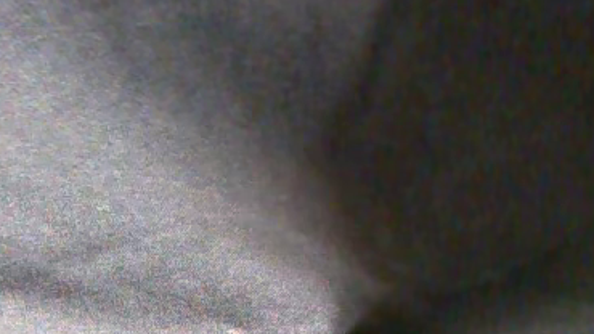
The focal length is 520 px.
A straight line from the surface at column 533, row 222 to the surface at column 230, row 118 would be 52 millimeters long.
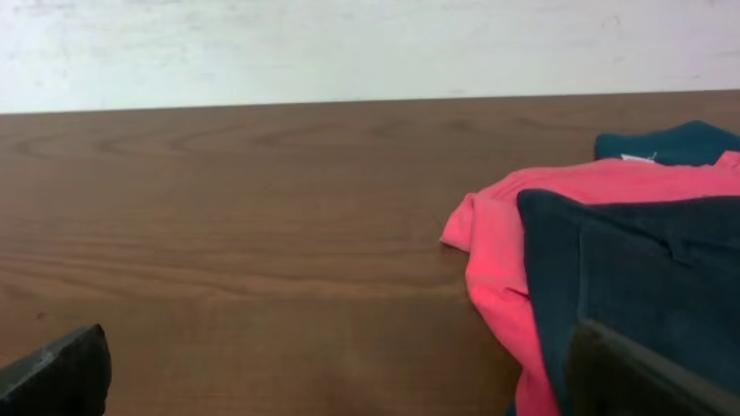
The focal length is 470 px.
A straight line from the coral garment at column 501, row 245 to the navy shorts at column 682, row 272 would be 109 millimeters long.
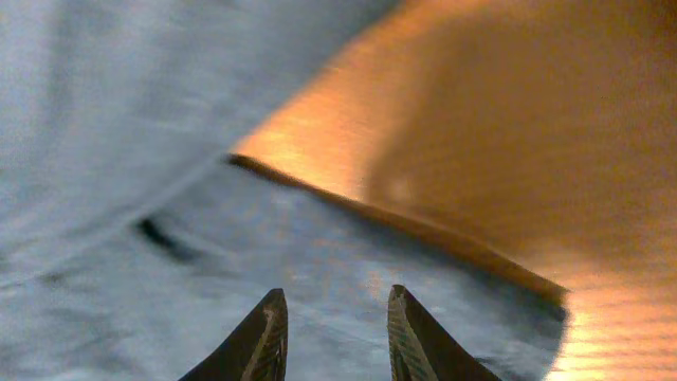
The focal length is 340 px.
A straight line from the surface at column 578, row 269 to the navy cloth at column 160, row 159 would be 185 millimeters long.
